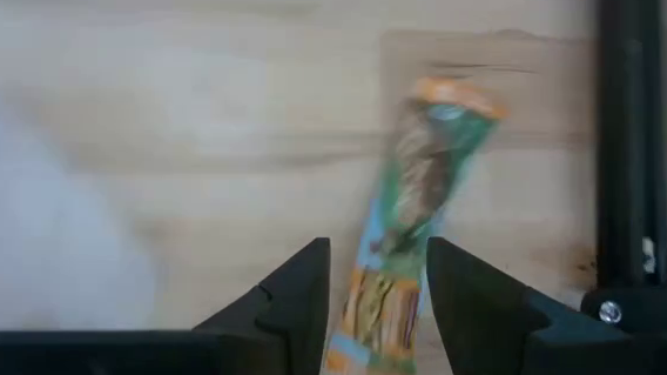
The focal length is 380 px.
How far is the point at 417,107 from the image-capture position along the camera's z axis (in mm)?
174

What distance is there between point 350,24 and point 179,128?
9.1cm

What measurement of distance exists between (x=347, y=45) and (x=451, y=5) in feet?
0.18

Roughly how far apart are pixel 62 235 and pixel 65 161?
0.104ft

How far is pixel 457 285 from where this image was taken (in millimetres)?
83

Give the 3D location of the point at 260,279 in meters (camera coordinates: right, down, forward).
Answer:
(-0.033, 0.041, 0.171)

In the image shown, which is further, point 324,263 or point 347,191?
point 347,191

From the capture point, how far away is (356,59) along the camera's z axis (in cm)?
17.6

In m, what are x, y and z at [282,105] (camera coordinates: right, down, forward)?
(-0.023, -0.037, 0.173)

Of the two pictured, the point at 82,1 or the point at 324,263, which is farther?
the point at 82,1

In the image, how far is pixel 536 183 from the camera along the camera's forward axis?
182mm

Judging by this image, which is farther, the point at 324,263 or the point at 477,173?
the point at 477,173

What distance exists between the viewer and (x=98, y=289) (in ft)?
0.54

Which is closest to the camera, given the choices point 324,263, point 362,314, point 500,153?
point 324,263

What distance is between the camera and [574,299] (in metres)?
0.18

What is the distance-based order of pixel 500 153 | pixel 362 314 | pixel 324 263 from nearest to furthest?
pixel 324 263 → pixel 362 314 → pixel 500 153

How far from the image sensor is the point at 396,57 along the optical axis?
0.18 m

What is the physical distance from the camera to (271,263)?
17.2 cm

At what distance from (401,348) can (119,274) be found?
0.406ft

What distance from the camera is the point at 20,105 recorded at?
0.539ft

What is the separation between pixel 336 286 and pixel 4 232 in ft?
0.47

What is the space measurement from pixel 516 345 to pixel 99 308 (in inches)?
6.66

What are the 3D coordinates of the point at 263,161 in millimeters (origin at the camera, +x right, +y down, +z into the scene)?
(-31, -12, 172)
